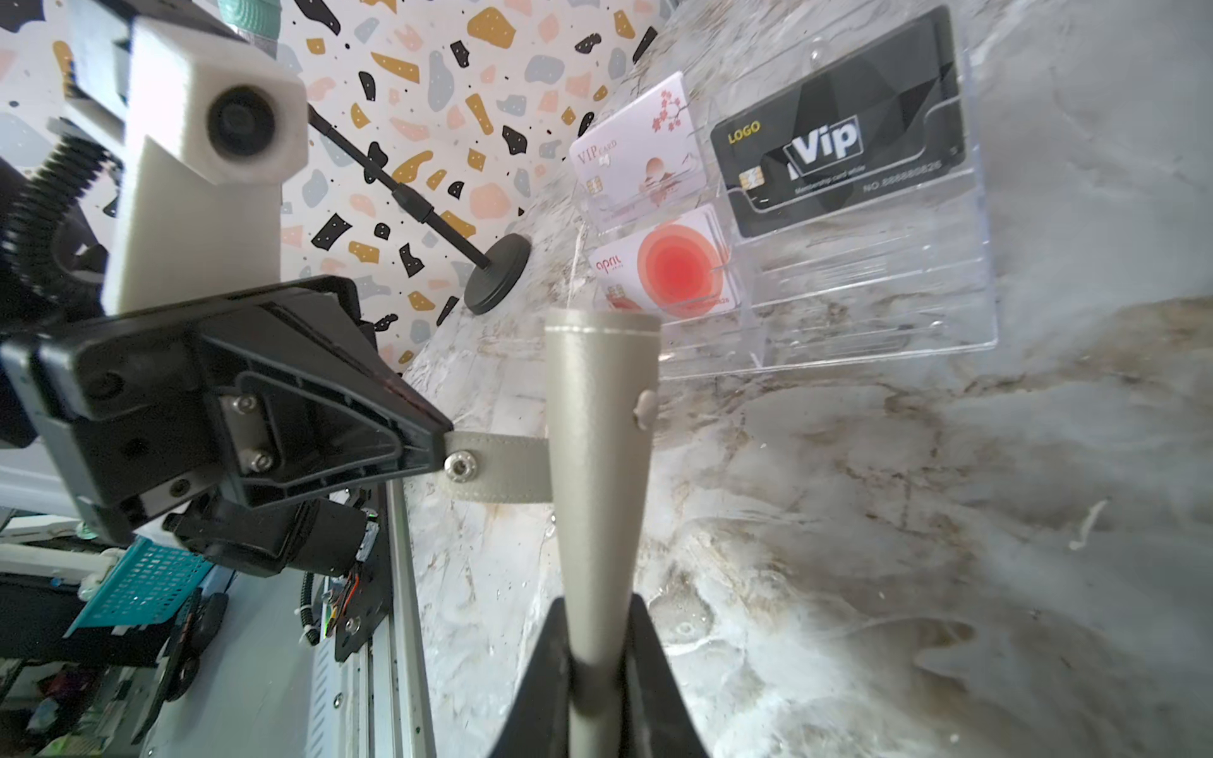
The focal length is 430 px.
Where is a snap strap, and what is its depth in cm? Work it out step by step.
Location: (505, 470)
Edge pixels: (496, 504), (499, 435)
Span in pixels = sqrt((499 - 496)^2 + (504 - 435)^2) = 69 px
True span ≈ 2.2 cm
Depth = focal length * true span / span in pixels = 430 * 2.2 / 69 = 13.7 cm
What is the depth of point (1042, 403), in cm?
15.8
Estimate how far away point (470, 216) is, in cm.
65.9
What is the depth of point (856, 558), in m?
0.172
